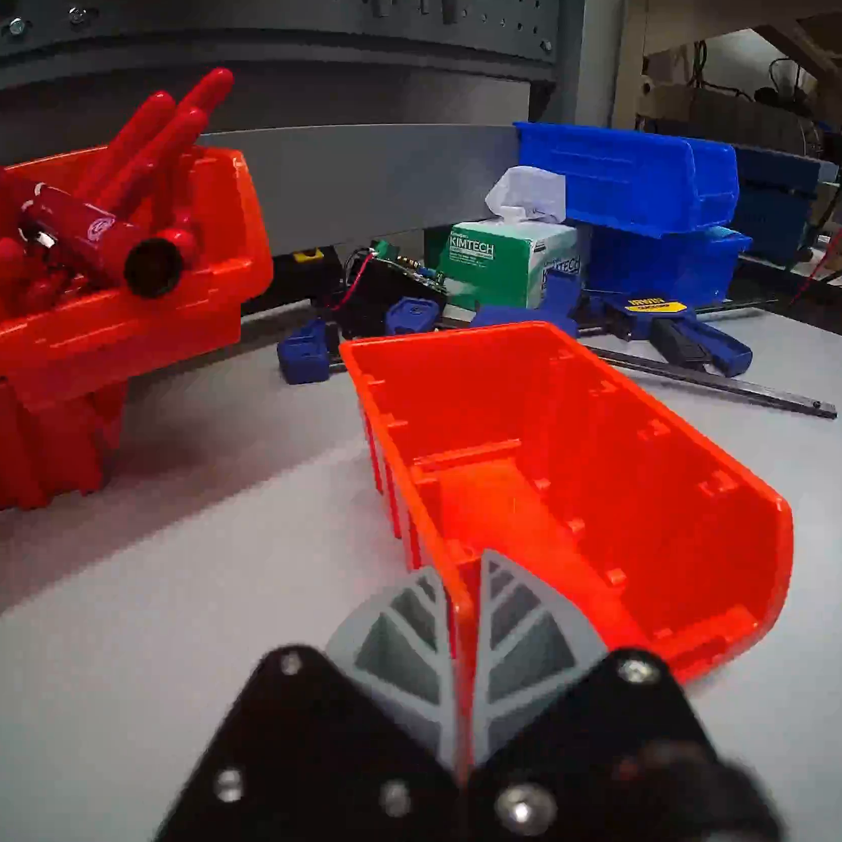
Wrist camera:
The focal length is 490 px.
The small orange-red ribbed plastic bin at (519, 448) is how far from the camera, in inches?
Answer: Estimated at 10.6 inches.
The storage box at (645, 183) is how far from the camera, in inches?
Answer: Estimated at 14.6 inches.
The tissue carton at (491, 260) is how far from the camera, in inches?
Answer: Estimated at 16.4 inches.
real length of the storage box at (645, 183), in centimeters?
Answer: 16.3 centimeters.
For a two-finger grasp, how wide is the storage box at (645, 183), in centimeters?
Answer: Somewhere near 7.7 centimeters.
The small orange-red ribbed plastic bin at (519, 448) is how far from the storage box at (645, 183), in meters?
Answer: About 0.256 meters.
